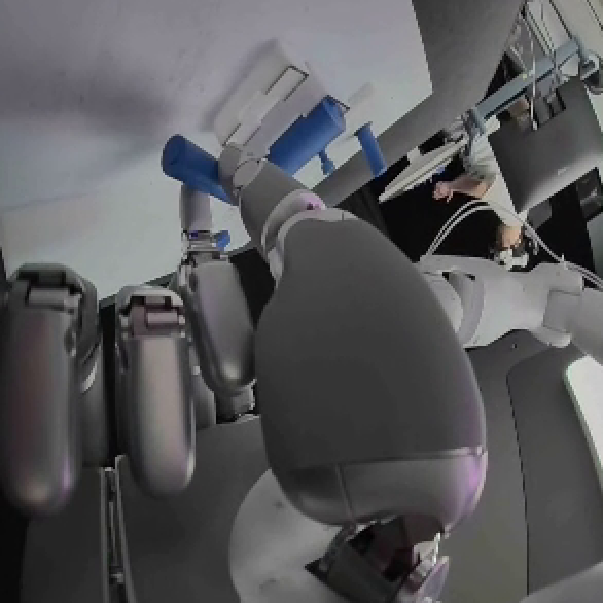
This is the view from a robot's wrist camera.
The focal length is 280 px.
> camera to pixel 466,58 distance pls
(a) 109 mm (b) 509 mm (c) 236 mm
c
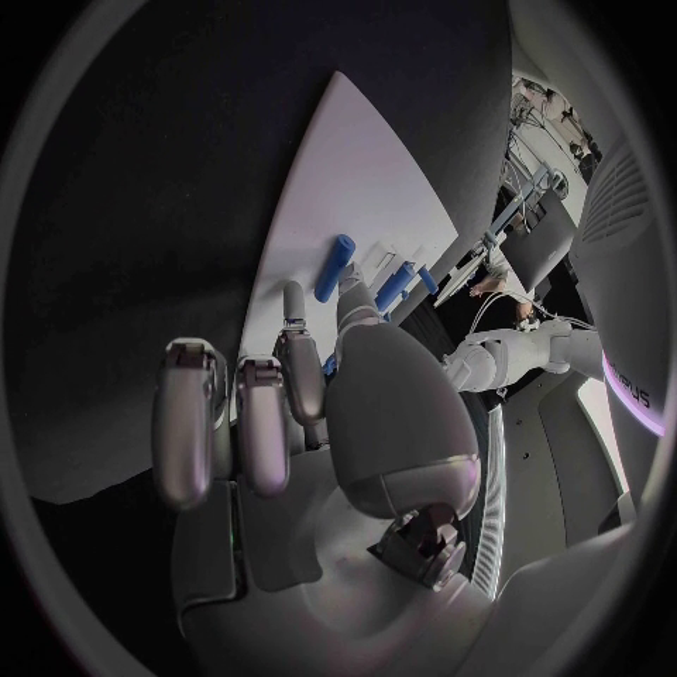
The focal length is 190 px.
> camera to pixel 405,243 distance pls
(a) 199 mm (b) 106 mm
a
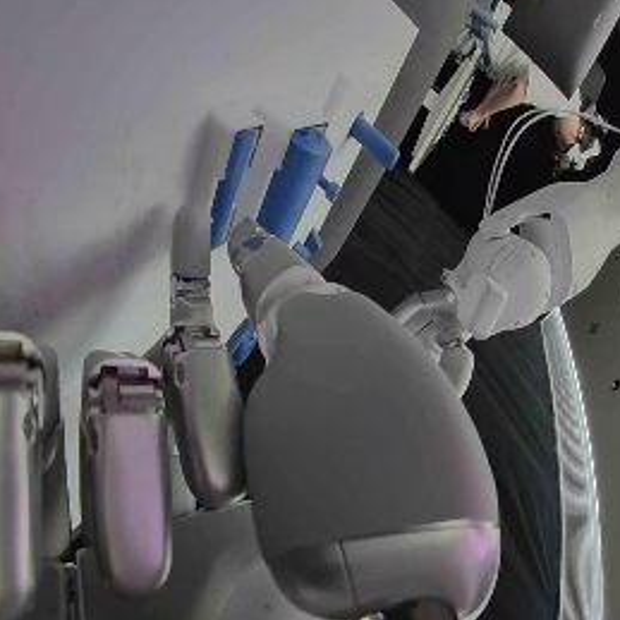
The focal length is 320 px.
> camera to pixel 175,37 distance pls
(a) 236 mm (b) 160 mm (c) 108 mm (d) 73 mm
d
